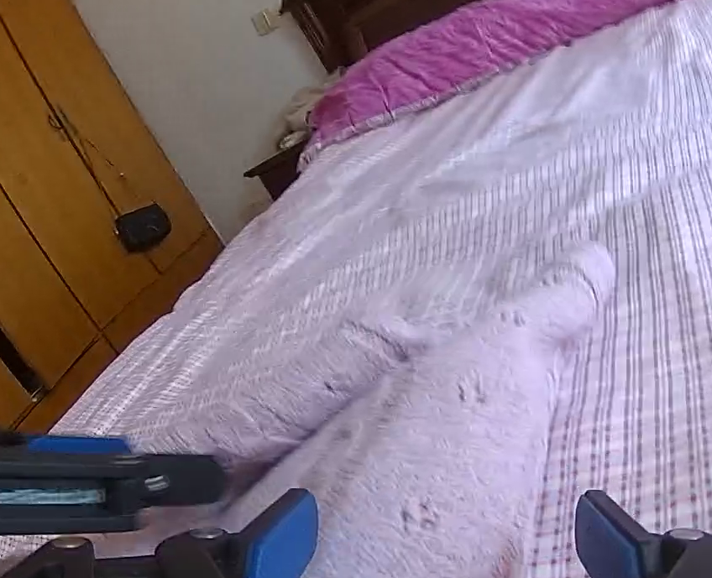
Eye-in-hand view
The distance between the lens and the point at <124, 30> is 2448 mm.
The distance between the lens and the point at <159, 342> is 832 mm.
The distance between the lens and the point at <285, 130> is 2187 mm.
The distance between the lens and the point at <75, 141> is 2322 mm.
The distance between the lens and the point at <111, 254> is 2341 mm.
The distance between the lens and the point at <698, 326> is 234 mm.
